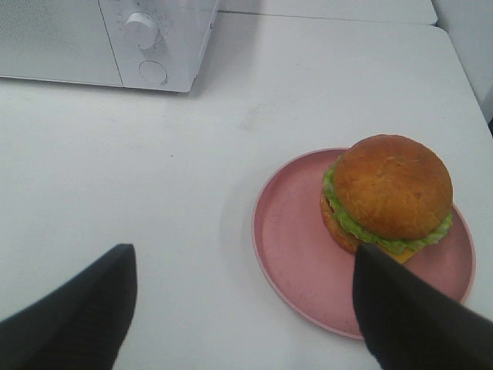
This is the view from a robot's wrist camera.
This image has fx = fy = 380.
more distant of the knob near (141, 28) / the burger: the knob
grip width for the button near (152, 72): 0.035m
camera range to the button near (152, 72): 0.499m
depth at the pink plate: 0.363m
